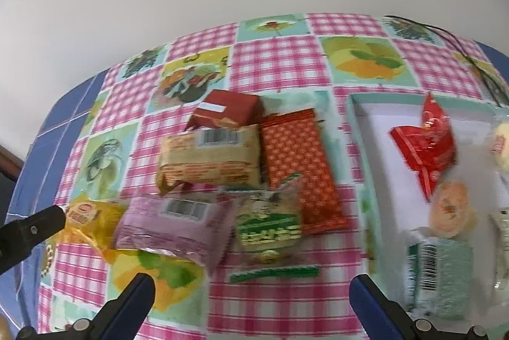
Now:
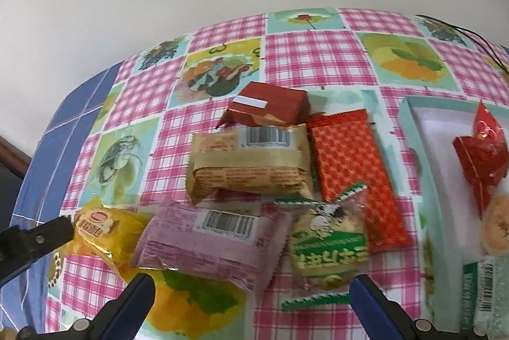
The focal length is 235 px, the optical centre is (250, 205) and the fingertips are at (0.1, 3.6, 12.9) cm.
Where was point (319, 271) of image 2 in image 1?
[258, 247]
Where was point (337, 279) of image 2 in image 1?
[274, 253]
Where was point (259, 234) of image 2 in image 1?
[210, 217]
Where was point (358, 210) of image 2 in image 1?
[295, 196]
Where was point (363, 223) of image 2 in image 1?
[297, 207]
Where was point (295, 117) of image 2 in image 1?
[247, 119]
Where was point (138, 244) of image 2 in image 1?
[116, 228]
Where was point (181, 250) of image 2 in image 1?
[148, 231]
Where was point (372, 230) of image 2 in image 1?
[311, 214]
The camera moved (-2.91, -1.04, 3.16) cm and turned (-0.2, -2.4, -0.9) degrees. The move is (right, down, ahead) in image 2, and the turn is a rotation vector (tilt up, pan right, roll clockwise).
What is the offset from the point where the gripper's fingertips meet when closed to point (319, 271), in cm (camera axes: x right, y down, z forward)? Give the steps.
Same point in image 1: (258, 247)
Lens distortion: small
Corrected for the turn = (258, 247) rotated by (0.2, 2.4, 0.9) degrees = (267, 246)
Shift in x = 267 − 319 = -52 px
Pixels from centre = 267 − 250 = 17 px
Depth = (focal length × move right − pixels from centre × move ahead) ÷ shift = (235 × (-2.91) − 17 × 3.16) ÷ (-52) = (-683.85 − 53.72) ÷ (-52) = -737.57 ÷ (-52) = 14.2 cm
Right of the camera ≈ 4.5 cm
Down from the camera ≈ 4.2 cm
From the fingertips = (right, down, depth) − fingertips = (4.5, 4.2, 14.2) − (0.1, 3.6, 12.9) = (4.4, 0.6, 1.3) cm
Between the fingers? maybe
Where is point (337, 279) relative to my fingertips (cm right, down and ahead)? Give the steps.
Same point in image 1: (274, 253)
Lens distortion: too large to triangulate
Estimated depth ≈ 12.7 cm
Right of the camera ≈ 5.2 cm
Down from the camera ≈ 4.3 cm
From the fingertips = (right, down, depth) − fingertips = (5.2, 4.3, 12.7) − (0.1, 3.6, 12.9) = (5.1, 0.7, -0.2) cm
Between the fingers? no
